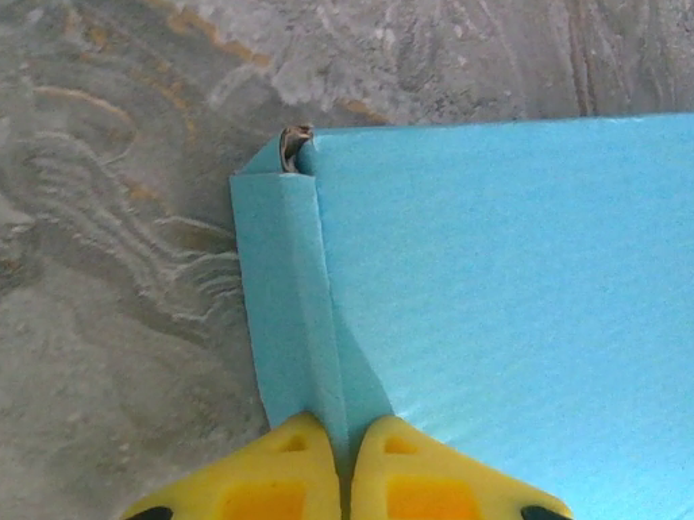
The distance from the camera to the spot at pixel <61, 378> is 9 centimeters.
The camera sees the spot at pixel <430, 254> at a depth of 10 centimeters.
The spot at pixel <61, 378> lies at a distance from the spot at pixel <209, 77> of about 6 centimeters.
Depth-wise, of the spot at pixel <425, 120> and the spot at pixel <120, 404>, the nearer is the spot at pixel <120, 404>.
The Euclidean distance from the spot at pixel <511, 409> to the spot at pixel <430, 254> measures 4 centimeters.
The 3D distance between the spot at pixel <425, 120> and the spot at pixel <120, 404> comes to 9 centimeters.
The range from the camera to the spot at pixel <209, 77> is 10 centimeters.
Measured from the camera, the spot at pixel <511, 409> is 11 centimeters away.
